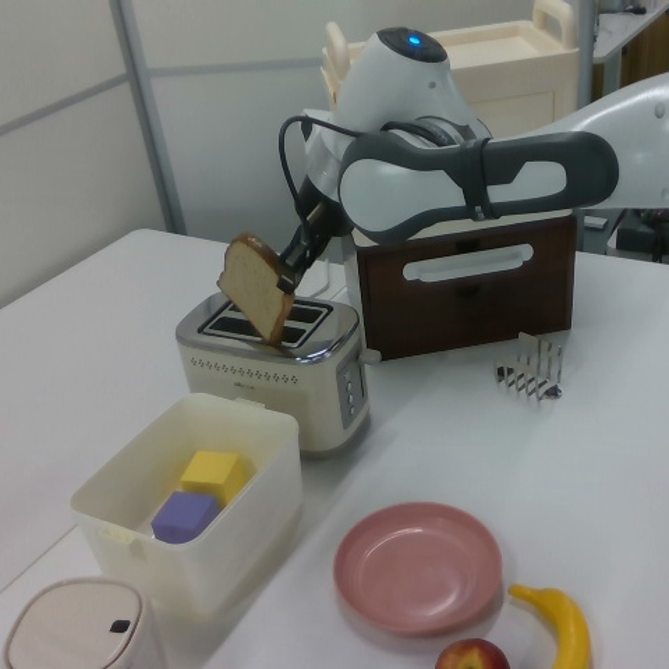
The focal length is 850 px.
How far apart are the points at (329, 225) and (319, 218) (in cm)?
1.3
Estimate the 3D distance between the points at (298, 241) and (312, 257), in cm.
3.8
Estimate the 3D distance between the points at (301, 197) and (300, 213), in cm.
1.9
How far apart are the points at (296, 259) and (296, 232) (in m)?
0.040
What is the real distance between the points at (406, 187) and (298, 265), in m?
0.249
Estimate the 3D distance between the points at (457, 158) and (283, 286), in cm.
38.8
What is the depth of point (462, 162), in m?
0.702
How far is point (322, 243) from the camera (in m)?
0.969
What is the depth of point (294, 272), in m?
0.955
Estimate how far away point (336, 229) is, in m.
0.936
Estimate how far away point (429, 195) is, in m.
0.725
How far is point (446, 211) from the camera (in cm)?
72.6
